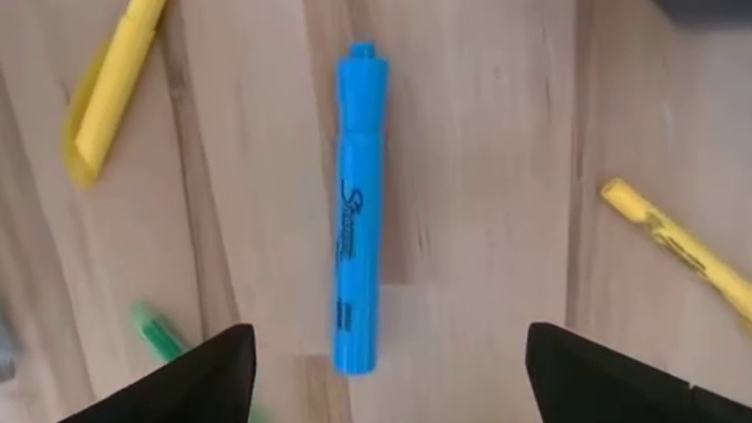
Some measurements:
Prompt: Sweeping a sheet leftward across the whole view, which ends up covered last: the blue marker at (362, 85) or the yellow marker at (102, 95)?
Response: the yellow marker

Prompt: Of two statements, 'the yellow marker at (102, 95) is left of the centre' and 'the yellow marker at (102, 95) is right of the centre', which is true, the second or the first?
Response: the first

